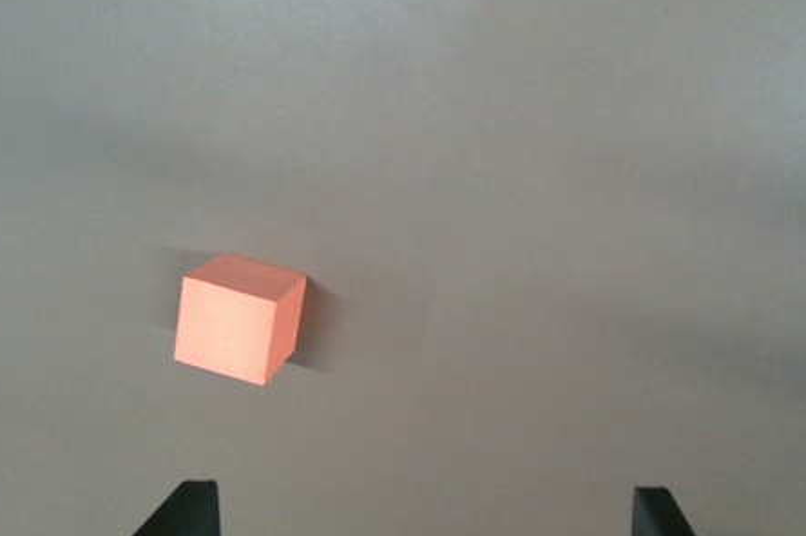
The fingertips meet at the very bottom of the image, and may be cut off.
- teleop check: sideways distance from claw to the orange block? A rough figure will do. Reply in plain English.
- Something like 14 cm to the left.
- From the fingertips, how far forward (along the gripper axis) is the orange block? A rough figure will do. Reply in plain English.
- 28 cm or so.
